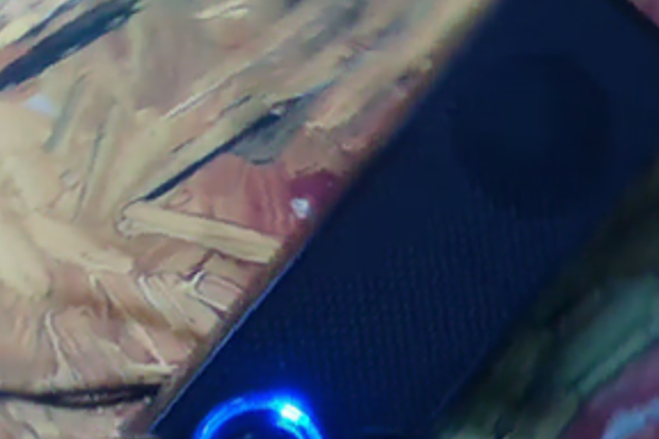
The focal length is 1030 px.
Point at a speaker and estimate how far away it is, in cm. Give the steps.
Location: (342, 360)
Edge pixels: (348, 188), (511, 328)
Size in the image = sqrt((511 - 348)**2 + (328 - 188)**2) = 215 px
Actual size ~ 5.7 cm
Depth = focal length * actual size / size in the image = 1030 * 5.7 / 215 = 27.3 cm
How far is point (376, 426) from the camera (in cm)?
27.3
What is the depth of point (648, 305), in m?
0.330
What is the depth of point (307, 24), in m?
0.332
